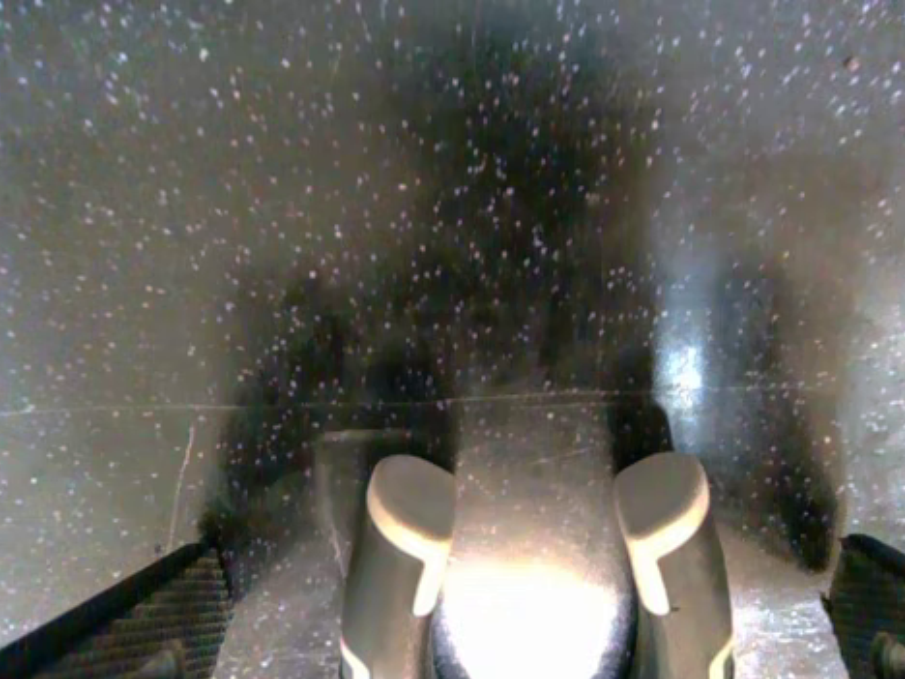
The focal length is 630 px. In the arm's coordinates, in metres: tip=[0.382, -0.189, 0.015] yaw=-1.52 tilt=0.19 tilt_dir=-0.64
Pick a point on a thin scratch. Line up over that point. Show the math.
Thin scratch: at (192, 424)
Spot straight below the gripper: (513, 577)
Error right in the picture: about -0.045 m
Error up in the picture: about 0.027 m
Picture right, in the arm's axes = (cos(yaw), sin(yaw)) = (cos(-1.52), sin(-1.52)) = (0.051, -0.999)
Picture up, in the arm's axes = (-sin(yaw), cos(yaw)) = (0.999, 0.051)
Move = error right * picture right + error up * picture up = -0.045 * (0.051, -0.999) + 0.027 * (0.999, 0.051) = (0.025, 0.046) m
Goal = tip + move = (0.382, -0.189) + (0.025, 0.046) = (0.407, -0.143) m
Length of the move = sqrt(0.025^2 + 0.046^2) = 0.052 m
Lined up before the move (within 0.02 m)? 0.052 >= 0.02, so no
